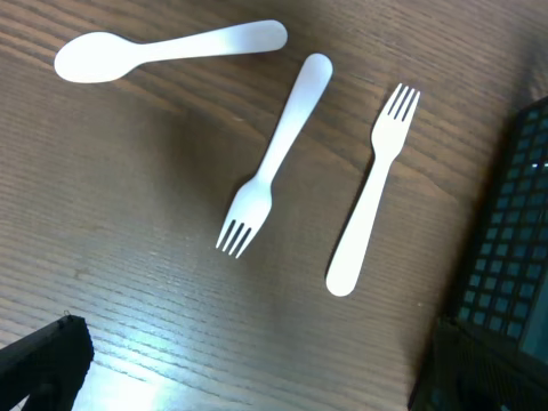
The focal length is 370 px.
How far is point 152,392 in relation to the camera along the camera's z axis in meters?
0.244

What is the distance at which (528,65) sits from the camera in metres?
0.317

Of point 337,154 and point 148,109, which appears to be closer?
point 148,109

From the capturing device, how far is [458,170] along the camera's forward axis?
0.300 metres

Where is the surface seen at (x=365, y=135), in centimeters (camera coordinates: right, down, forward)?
(6.9, -5.3, 28.4)

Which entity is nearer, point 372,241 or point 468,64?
point 372,241

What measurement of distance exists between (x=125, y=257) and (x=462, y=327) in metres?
0.212

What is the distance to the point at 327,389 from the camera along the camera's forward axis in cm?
27.0

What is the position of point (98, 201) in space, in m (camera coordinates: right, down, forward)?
(-0.117, -0.003, 0.242)

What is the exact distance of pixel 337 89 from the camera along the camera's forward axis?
280 millimetres

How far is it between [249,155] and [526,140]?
0.684 feet

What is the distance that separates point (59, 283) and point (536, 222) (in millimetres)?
309

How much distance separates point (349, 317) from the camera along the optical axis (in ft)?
0.905

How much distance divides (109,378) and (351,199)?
20.8 centimetres

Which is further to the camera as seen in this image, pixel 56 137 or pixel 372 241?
pixel 372 241

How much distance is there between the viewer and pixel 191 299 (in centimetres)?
25.2

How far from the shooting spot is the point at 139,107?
0.819 ft
